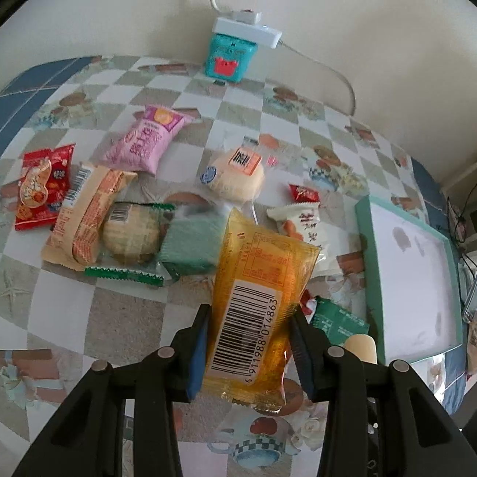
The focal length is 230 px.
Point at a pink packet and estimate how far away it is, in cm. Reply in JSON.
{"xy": [146, 141], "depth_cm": 19.0}
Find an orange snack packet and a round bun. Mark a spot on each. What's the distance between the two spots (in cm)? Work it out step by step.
Orange snack packet: pixel (260, 286), depth ~ 10.7 cm
Round bun: pixel (234, 176), depth ~ 19.8 cm
Difference in the image plane ~ 8.7 cm
Depth difference = 19.8 - 10.7 = 9.1 cm
Distance = sqrt(difference in the image plane**2 + depth difference**2) = sqrt(8.7**2 + 9.1**2) = 12.6 cm
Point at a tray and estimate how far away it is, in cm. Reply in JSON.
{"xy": [414, 279], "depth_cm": 29.5}
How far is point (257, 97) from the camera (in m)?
0.33
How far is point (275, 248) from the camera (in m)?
0.11
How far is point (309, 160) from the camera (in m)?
0.30
